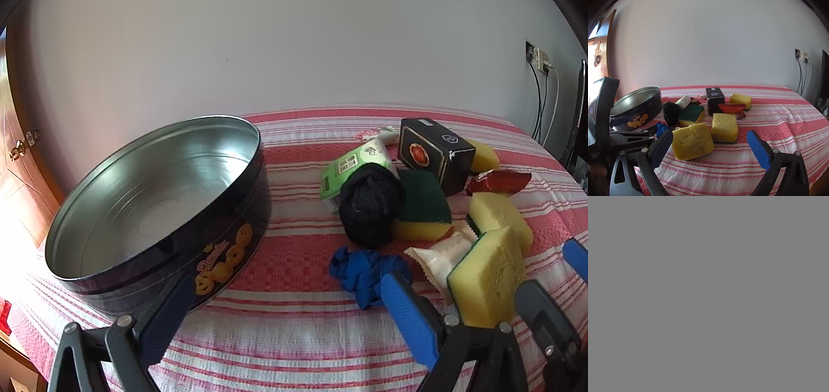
The tin @ <648, 111> sits 23 centimetres from the camera.
The picture puts the spot at pixel <684, 82> at a depth of 57 centimetres.
The 3D distance between the red-and-white striped tablecloth @ <776, 120> and the tin @ <648, 111> comes to 37 centimetres.
From the viewpoint of this photo, the red-and-white striped tablecloth @ <776, 120> is 20 centimetres away.
Measured from the camera, the spot at pixel <645, 55> is 50 centimetres away.
The spot at pixel <773, 68> has a depth from the camera of 46 centimetres.
From the lens, the spot at pixel <728, 168> is about 12 centimetres away.
Taking depth into account, the spot at pixel <761, 97> and the spot at pixel <634, 141> are 41 centimetres apart.
